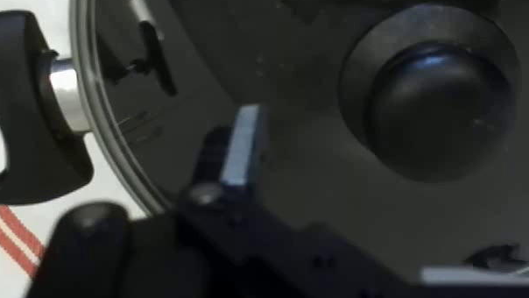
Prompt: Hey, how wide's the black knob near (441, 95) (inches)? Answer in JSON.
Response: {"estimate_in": 1.7}

